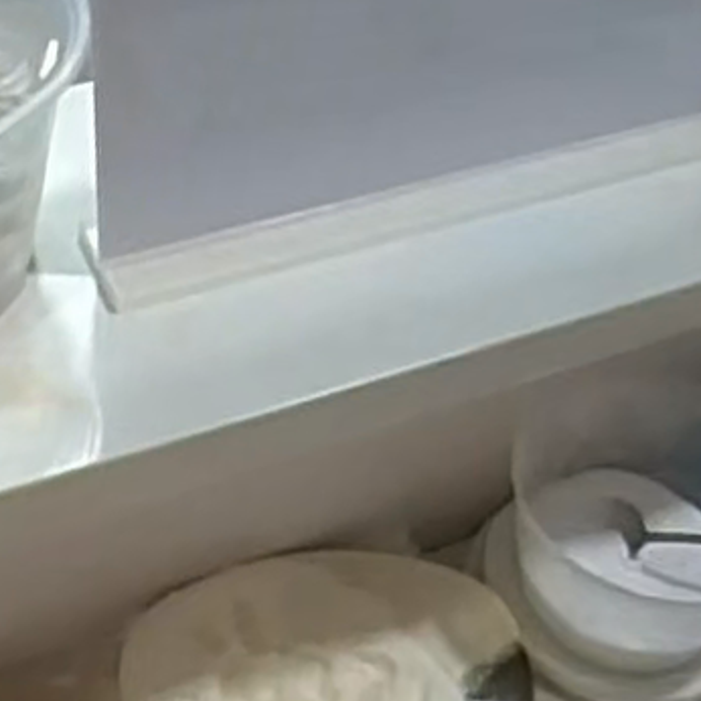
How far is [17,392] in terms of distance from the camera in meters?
0.478

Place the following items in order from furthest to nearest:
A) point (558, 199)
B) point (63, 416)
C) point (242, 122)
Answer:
point (558, 199)
point (242, 122)
point (63, 416)

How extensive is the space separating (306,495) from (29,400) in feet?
0.825

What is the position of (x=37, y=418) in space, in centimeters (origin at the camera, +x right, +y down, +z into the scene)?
(-10.6, 2.3, 47.0)

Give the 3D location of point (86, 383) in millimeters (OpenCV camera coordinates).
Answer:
(-92, 12, 481)

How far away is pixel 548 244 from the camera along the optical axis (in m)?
0.565

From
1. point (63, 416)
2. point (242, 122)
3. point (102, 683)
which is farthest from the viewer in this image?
point (102, 683)

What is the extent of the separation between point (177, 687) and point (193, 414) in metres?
0.240

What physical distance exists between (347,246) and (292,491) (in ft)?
0.623

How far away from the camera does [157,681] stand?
2.205 feet

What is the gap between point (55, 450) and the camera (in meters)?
0.461

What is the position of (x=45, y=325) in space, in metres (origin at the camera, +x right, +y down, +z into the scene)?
(-0.112, -0.009, 0.506)

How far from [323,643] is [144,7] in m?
0.368

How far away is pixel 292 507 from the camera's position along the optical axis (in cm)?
70.7

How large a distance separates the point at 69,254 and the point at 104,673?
25.4cm

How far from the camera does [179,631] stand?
0.687 m

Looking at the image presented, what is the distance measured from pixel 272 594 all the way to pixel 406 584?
0.076 meters

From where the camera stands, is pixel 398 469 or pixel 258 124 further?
pixel 398 469

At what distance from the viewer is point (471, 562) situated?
2.575ft

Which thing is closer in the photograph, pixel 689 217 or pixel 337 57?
pixel 337 57

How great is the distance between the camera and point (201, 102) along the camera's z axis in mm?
498

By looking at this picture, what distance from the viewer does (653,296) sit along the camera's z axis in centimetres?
55.6

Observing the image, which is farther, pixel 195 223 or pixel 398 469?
pixel 398 469
